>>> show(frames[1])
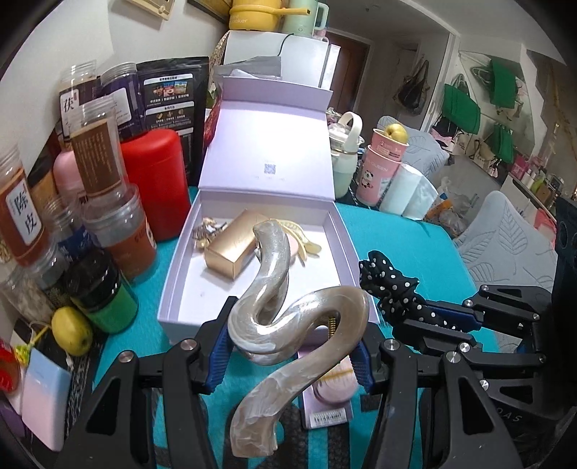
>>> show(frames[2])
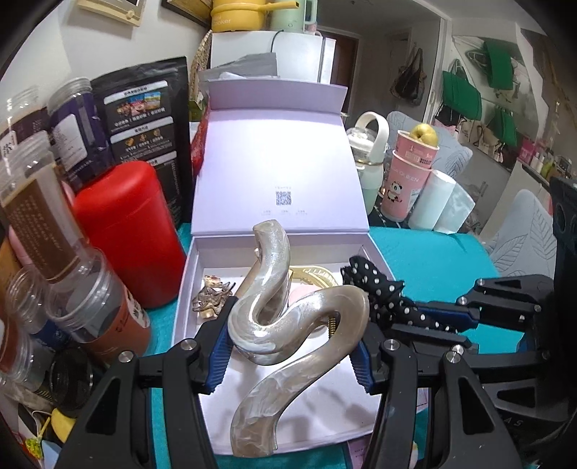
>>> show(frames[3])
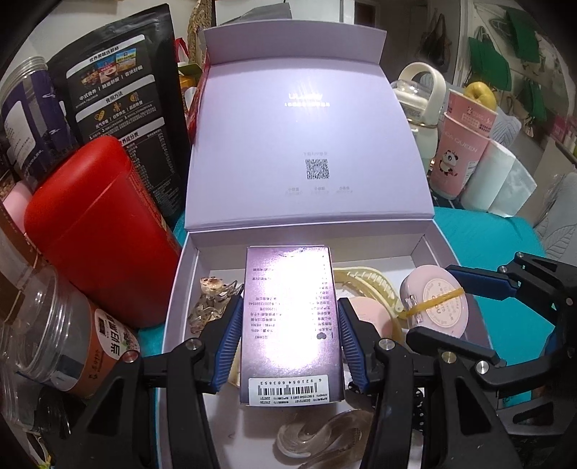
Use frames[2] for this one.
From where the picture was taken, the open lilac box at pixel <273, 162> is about 282mm away.
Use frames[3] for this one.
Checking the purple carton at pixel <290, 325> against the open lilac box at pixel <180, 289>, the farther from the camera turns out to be the open lilac box.
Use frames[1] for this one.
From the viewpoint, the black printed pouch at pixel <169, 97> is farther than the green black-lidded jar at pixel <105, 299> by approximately 107mm.
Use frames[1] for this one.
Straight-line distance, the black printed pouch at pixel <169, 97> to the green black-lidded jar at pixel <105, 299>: 316mm.
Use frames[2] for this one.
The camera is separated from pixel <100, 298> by 123mm.
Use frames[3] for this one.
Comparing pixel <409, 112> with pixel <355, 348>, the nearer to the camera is pixel <355, 348>.
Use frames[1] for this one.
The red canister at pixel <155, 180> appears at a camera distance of 239mm.
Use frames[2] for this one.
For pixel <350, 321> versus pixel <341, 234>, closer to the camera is pixel <350, 321>.
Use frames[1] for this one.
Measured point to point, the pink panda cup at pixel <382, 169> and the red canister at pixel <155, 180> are 429mm apart.
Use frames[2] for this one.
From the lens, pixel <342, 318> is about 88mm away.
